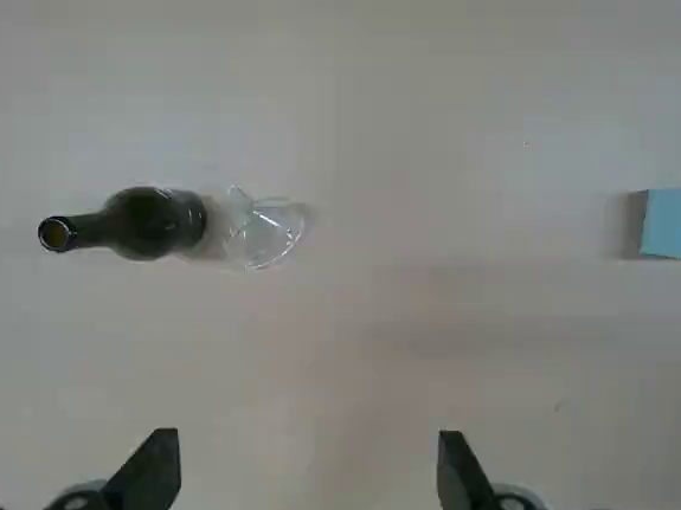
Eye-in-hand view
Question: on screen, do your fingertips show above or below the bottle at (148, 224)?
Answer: In the frame, the fingertips are below the bottle at (148, 224).

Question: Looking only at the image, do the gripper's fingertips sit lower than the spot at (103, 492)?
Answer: No.

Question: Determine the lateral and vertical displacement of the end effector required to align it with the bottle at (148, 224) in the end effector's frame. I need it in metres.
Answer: You'd move 0.20m left and 0.08m up.

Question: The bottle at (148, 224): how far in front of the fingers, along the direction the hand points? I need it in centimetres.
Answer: 34cm more.

